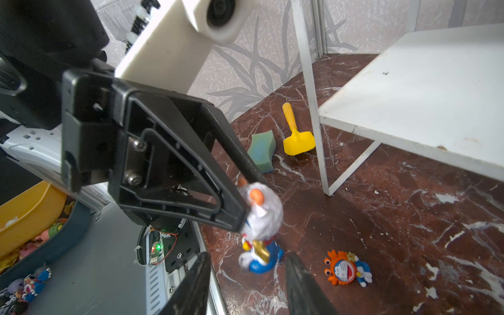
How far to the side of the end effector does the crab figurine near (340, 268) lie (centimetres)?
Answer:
right 12.1 centimetres
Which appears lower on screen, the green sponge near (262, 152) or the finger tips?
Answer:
the finger tips
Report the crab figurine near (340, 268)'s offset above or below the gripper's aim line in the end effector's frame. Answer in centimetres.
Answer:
down 12.6 centimetres
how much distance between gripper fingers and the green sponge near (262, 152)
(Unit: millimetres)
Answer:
334 millimetres
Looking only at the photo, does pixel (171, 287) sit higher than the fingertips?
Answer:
no
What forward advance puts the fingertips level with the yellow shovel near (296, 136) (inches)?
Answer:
14.1 inches
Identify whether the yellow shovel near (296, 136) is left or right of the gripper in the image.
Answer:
right
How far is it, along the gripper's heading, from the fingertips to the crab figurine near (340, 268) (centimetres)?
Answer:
7.6 centimetres
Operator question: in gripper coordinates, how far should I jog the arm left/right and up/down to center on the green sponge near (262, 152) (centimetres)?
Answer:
right 4.3 centimetres; down 8.9 centimetres
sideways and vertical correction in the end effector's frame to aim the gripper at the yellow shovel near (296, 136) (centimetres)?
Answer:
right 13.2 centimetres; down 6.7 centimetres
